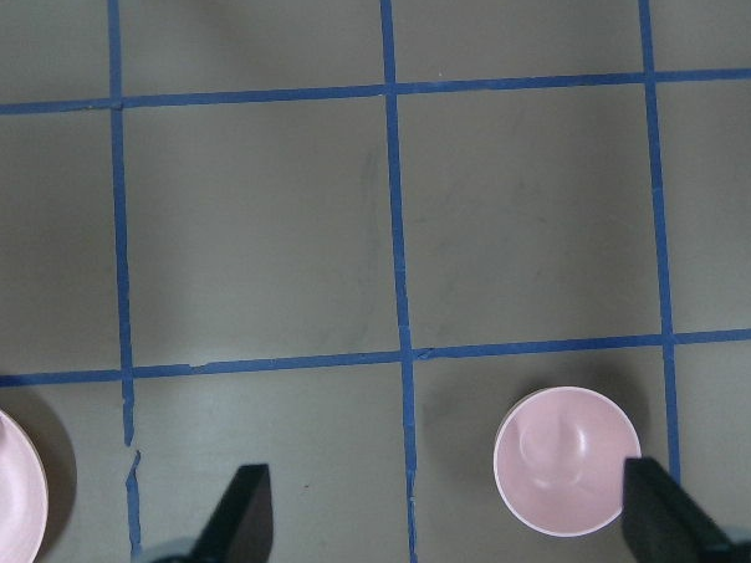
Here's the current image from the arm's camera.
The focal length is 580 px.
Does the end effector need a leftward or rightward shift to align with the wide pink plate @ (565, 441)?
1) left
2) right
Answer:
2)
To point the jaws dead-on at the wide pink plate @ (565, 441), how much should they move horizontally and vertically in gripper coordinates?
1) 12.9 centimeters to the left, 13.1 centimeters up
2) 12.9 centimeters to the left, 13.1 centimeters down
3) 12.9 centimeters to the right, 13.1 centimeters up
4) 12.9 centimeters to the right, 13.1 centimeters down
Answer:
4)
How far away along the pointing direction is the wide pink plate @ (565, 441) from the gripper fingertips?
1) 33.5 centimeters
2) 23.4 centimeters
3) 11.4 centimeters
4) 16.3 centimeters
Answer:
1)
